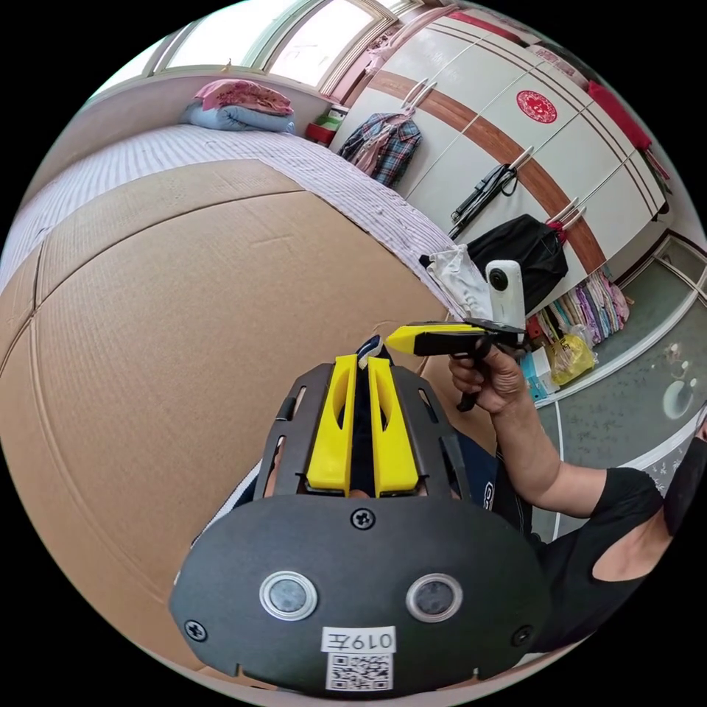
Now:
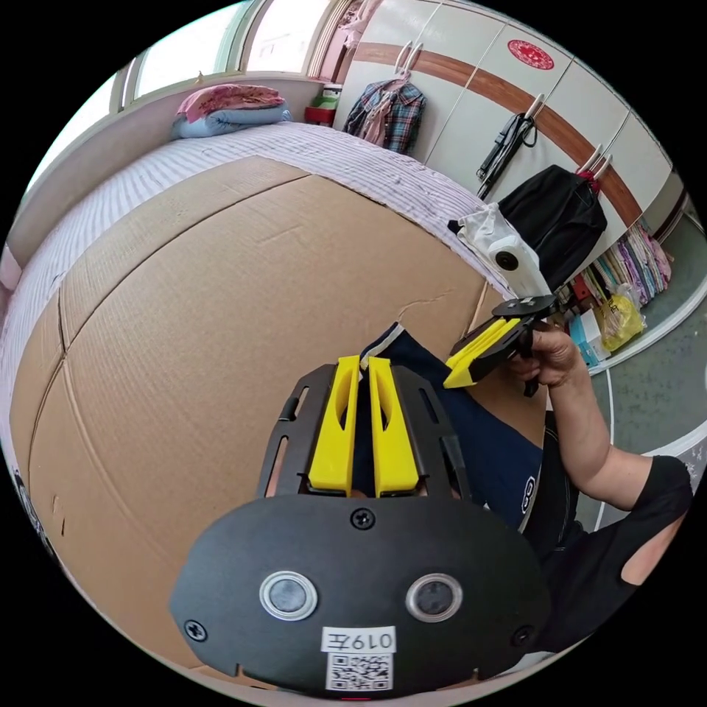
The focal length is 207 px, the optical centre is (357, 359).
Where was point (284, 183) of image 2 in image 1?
[280, 192]
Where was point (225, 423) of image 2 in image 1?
[200, 411]
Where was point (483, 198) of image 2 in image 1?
[453, 239]
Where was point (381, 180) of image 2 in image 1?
[366, 209]
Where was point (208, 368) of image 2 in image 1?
[187, 352]
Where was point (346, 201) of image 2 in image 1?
[334, 222]
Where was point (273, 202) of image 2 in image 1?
[268, 208]
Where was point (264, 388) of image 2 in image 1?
[244, 380]
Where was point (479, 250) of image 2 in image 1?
[444, 285]
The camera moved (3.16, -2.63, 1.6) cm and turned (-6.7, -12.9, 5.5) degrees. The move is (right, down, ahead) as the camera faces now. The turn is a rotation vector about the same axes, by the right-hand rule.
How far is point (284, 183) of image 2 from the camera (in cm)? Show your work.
Match in image 1: (280, 192)
Lens distortion: too large to triangulate
Depth by eye ≈ 39.7 cm
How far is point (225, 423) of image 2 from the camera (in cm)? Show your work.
Match in image 1: (200, 411)
Lens distortion: too large to triangulate
Depth by eye ≈ 19.3 cm
